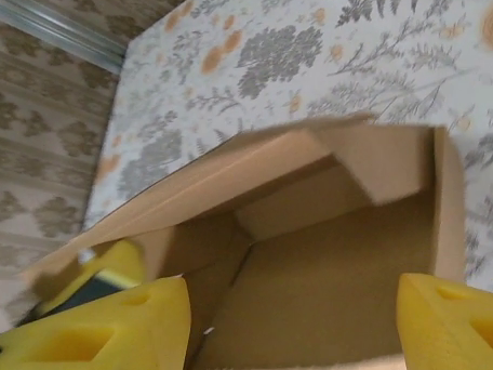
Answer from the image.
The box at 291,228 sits 25.3 cm from the gripper's fingertips.
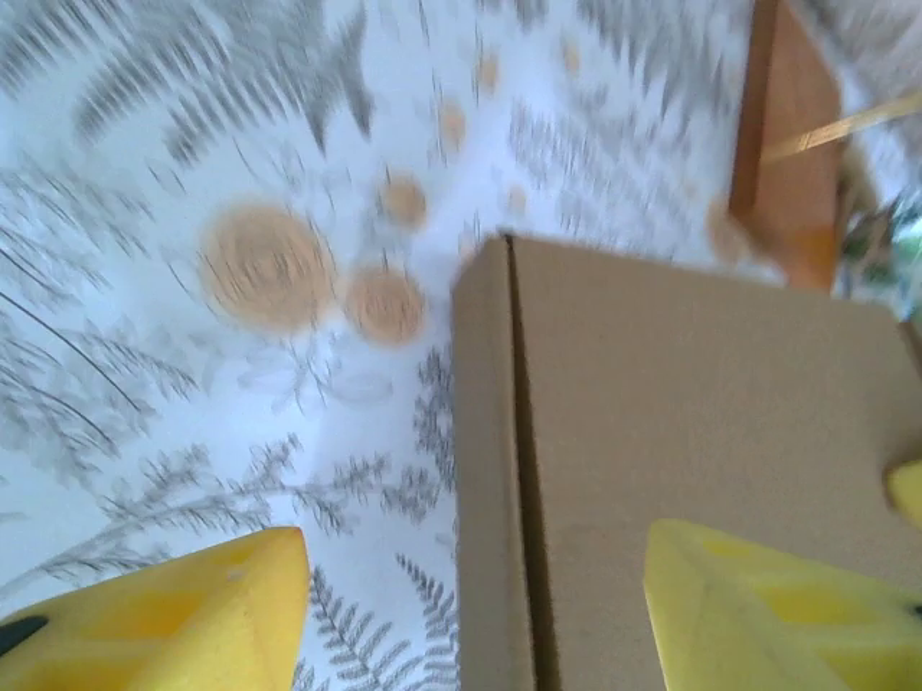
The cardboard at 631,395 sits 9.4 cm from the gripper's fingertips.
